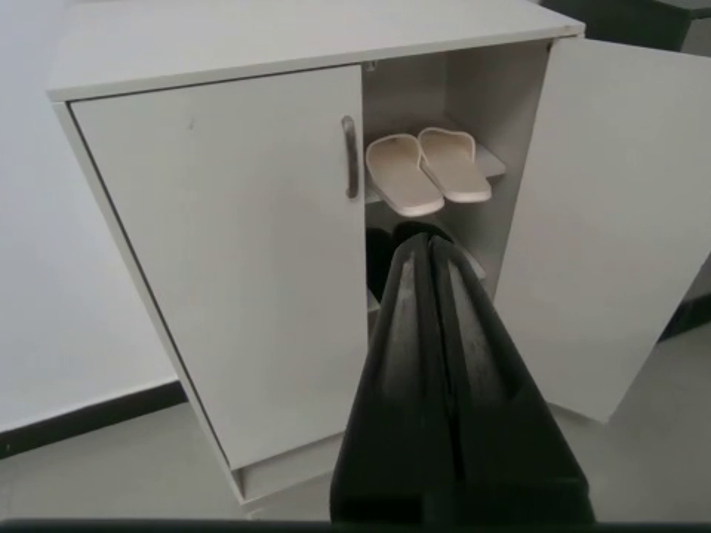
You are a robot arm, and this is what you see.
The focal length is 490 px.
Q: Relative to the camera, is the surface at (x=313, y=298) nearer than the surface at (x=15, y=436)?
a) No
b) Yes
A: b) Yes
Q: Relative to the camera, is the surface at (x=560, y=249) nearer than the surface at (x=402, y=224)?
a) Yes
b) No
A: a) Yes
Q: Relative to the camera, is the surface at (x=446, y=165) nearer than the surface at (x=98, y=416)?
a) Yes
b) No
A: a) Yes
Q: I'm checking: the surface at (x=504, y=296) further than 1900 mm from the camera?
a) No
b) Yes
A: a) No
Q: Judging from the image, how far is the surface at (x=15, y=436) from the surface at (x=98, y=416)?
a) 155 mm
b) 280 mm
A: a) 155 mm
